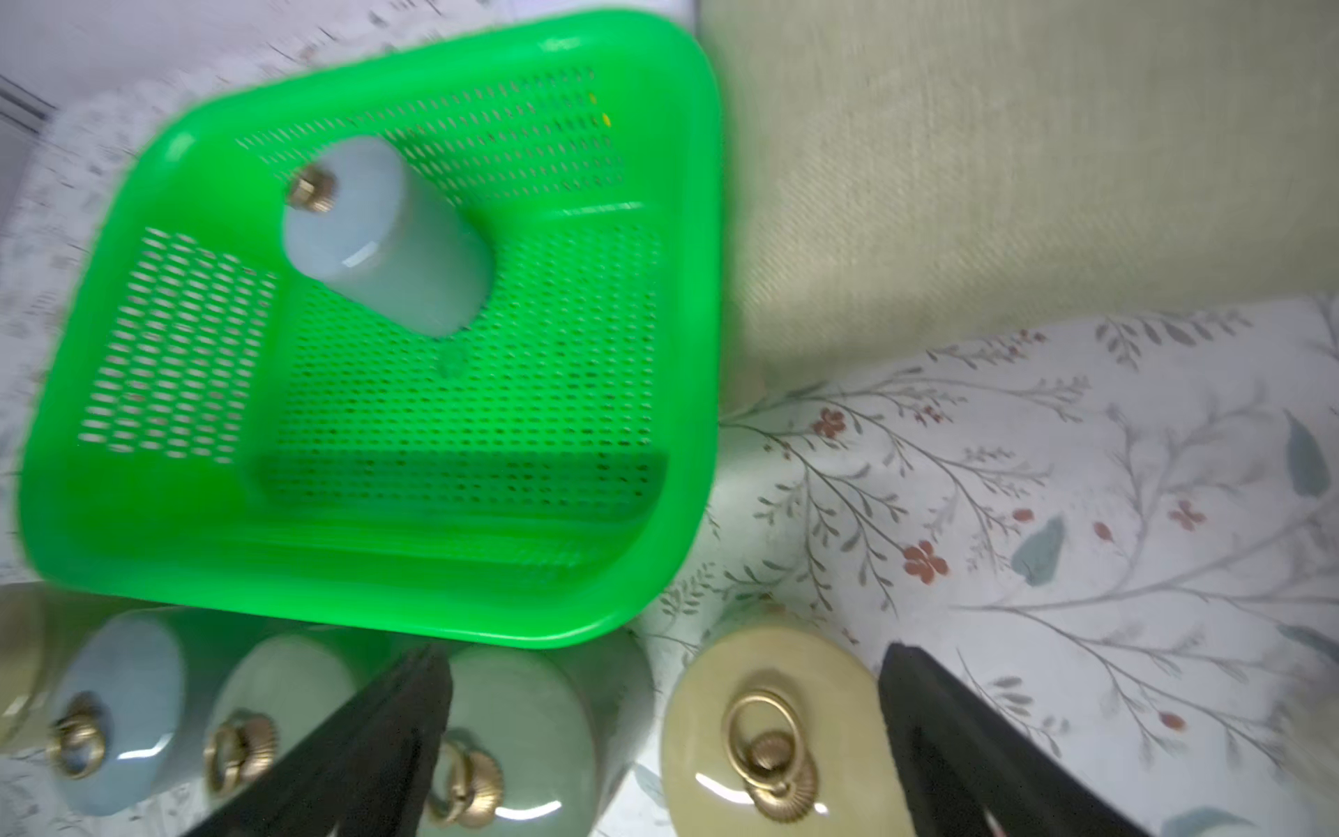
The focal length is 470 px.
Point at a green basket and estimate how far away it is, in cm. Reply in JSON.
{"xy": [276, 457], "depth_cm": 33.6}
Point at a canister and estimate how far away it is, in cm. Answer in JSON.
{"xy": [137, 690], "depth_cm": 21.2}
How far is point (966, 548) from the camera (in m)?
0.224
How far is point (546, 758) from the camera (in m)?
0.166
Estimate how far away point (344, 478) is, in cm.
31.9
